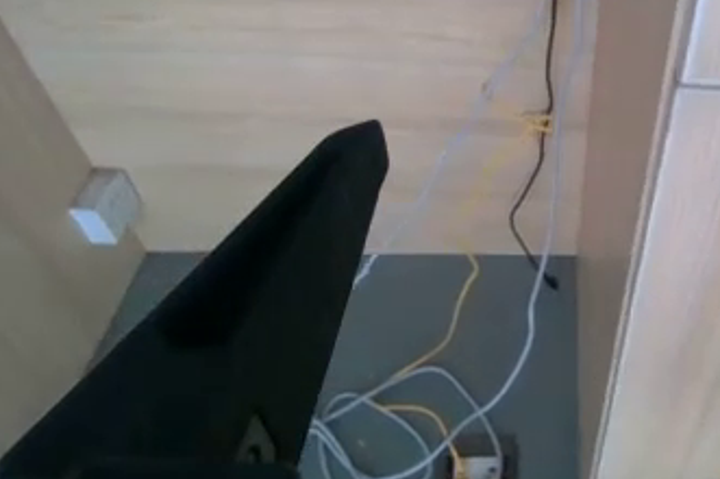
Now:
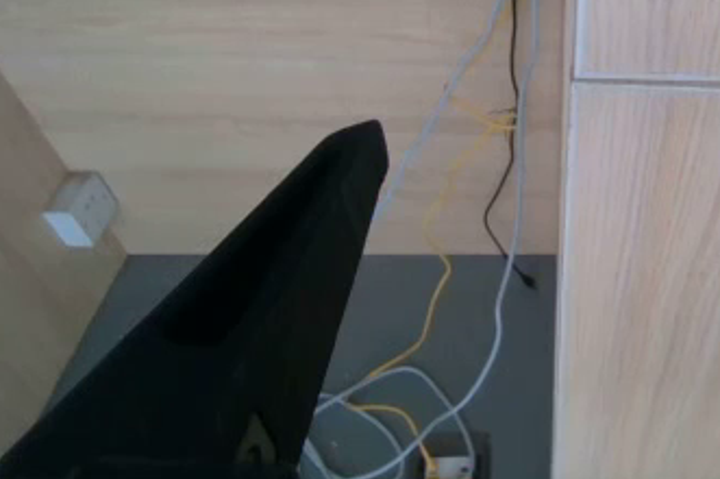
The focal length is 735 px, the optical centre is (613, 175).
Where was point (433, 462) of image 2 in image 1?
[462, 463]
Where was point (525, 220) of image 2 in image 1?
[556, 222]
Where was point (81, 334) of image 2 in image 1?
[102, 331]
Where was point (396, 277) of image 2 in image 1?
[422, 277]
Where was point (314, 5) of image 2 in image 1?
[352, 4]
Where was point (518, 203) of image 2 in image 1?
[544, 204]
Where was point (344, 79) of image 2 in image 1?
[378, 78]
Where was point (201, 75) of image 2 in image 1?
[233, 72]
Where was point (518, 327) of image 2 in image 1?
[542, 328]
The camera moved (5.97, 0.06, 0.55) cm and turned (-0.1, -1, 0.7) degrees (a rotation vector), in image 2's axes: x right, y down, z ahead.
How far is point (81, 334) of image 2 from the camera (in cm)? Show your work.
Match in image 1: (102, 331)
Lens distortion: small
Without the rotation = (102, 331) rotated by (0.1, 1, -0.7) degrees = (123, 334)
Disparity in x = 123 - 81 = 42 px
Pixels from centre = 123 - 613 = -490 px
Depth = (focal length × move right - pixels from centre × move ahead) / disparity = (735 × 5.97 - (-490) × 0.55) / 42 = (4387.95 - (-269.5)) / 42 = 4657.45 / 42 = 110.9 cm
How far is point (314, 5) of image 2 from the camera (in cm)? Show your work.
Match in image 1: (352, 4)
Lens distortion: small
Without the rotation = (352, 4) rotated by (0.1, 1, -0.7) degrees = (364, 7)
Disparity in x = 364 - 314 = 50 px
Pixels from centre = 364 - 613 = -249 px
Depth = (focal length × move right - pixels from centre × move ahead) / disparity = (735 × 5.97 - (-249) × 0.55) / 50 = (4387.95 - (-136.95)) / 50 = 4524.9 / 50 = 90.5 cm
